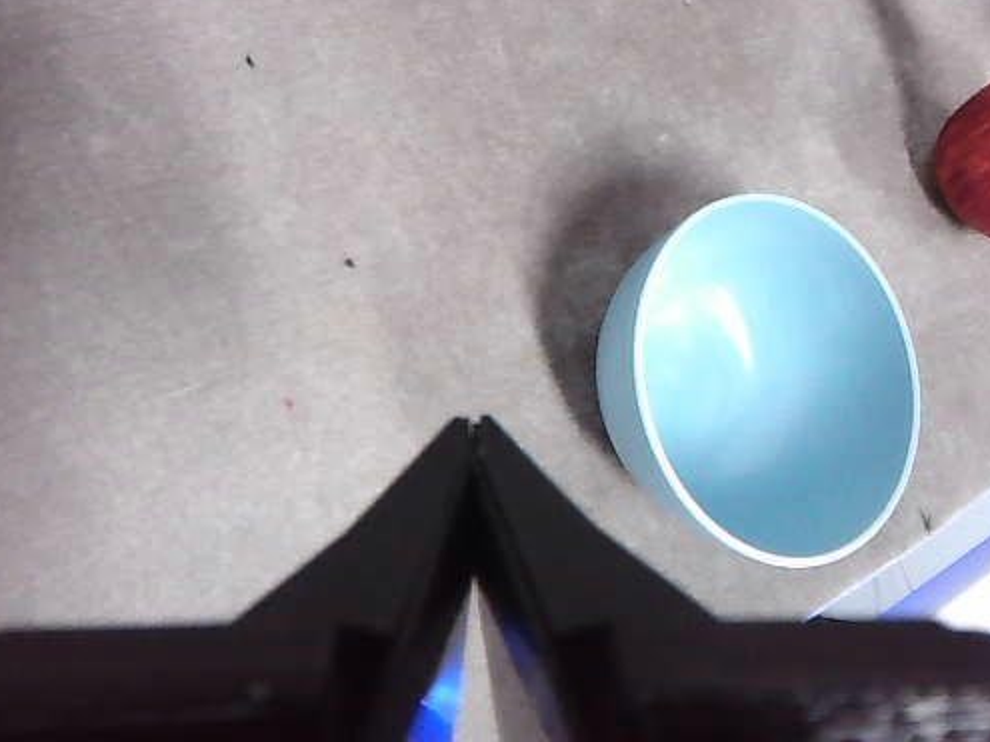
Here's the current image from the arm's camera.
Q: From this vantage point, how far off is the bowl at pixel (757,377)? Use centimetres.
A: About 35.2 centimetres
Q: Does reaching the bowl at pixel (757,377) mean moving the hand left or right?
A: Right
